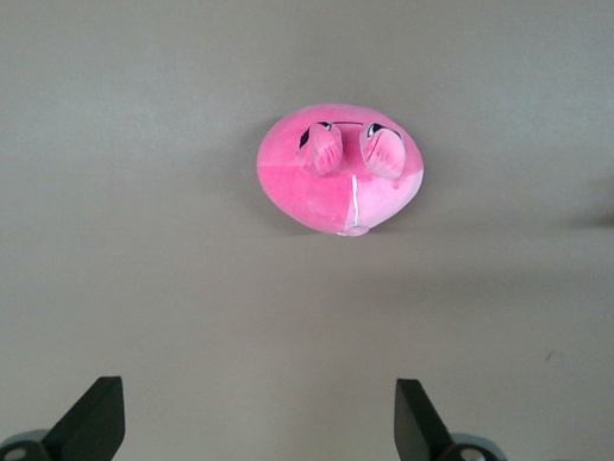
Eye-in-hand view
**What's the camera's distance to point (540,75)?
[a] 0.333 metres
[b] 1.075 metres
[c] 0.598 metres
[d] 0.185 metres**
c

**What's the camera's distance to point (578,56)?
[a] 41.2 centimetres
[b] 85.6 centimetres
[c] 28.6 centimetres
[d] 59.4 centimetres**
d

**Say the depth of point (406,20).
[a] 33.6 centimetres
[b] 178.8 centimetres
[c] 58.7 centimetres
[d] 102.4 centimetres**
c

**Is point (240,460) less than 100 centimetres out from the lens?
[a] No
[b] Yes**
b

